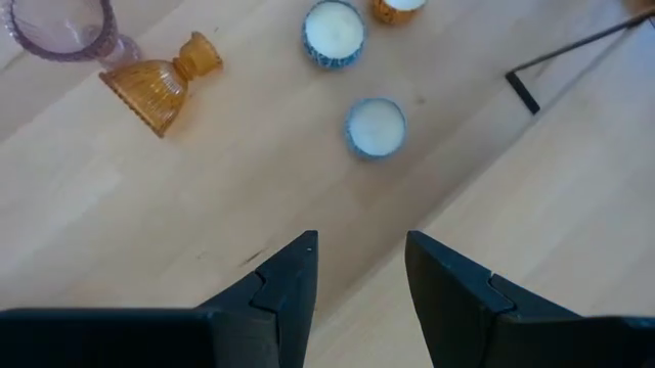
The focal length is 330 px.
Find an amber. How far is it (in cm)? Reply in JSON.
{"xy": [148, 83], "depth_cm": 27.9}
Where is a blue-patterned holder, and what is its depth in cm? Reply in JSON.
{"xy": [329, 62], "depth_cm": 32.0}
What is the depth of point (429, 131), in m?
0.37
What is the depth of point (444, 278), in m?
0.08
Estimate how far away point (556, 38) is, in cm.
38.2
